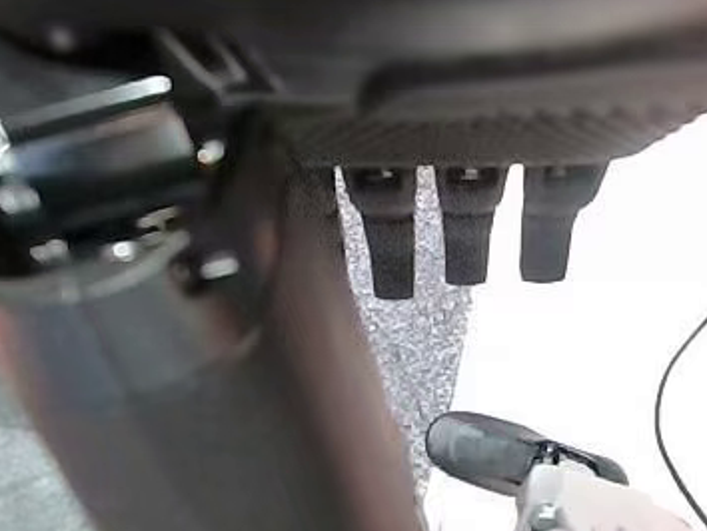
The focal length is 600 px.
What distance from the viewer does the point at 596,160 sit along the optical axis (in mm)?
72

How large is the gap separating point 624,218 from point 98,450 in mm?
684

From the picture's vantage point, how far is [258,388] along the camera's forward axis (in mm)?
55

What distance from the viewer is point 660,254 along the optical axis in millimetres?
635

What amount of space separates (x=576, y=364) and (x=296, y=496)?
61.2 centimetres

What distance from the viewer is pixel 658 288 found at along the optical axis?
0.62 meters

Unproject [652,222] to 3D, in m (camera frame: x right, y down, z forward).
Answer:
(0.330, -0.049, 0.647)

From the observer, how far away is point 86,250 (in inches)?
2.06

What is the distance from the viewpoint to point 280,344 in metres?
0.06

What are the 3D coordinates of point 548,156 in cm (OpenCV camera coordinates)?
(2.3, -1.3, 7.2)

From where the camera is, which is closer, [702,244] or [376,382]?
[376,382]

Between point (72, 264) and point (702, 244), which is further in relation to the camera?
point (702, 244)

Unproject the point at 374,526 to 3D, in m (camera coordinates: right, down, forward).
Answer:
(0.002, 0.032, 0.072)

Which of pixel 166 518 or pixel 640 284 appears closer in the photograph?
pixel 166 518

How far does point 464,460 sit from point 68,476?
0.49 m

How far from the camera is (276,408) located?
0.186 feet

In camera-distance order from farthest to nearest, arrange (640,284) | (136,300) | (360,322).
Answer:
(640,284) > (360,322) > (136,300)

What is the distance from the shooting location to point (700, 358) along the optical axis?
0.60m

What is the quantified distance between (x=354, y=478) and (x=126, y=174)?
39 millimetres

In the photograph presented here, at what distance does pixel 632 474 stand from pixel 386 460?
608 mm

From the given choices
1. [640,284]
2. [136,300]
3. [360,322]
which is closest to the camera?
[136,300]

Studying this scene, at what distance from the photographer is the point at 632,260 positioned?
638 millimetres
